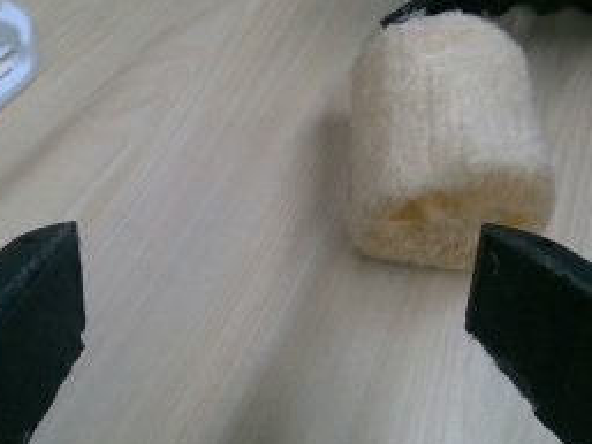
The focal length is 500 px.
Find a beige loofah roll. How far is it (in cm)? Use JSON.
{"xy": [450, 169], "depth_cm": 13.6}
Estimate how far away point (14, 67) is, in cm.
22.8
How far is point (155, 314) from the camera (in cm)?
17.0
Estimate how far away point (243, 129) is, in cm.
21.9
